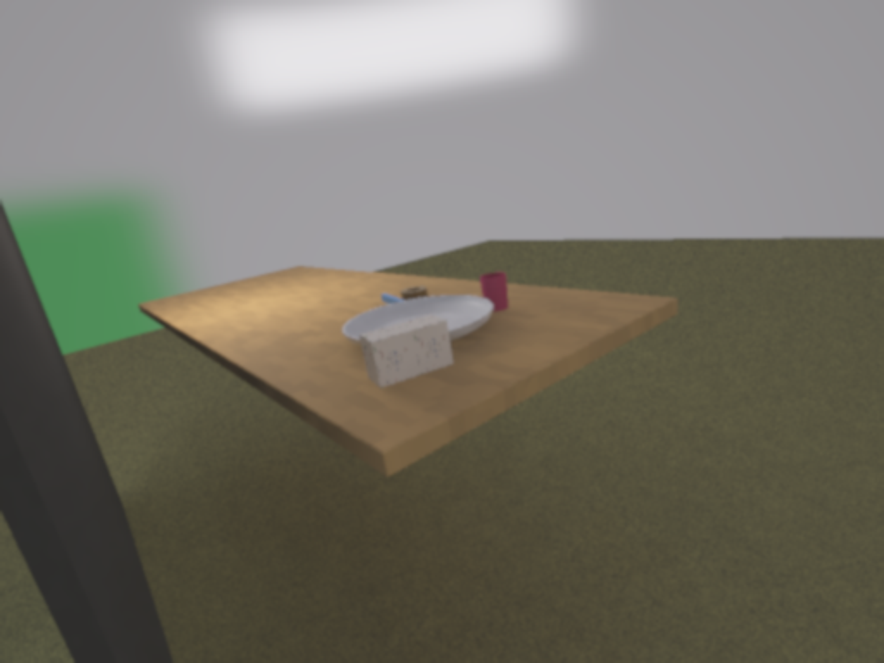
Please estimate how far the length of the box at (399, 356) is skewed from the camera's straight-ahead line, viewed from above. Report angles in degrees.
65°
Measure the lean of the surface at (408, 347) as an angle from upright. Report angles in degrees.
0°
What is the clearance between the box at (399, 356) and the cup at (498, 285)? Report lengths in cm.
22.0 cm
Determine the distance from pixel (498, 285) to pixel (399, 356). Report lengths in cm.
31.7 cm
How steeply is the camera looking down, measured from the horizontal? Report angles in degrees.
17°
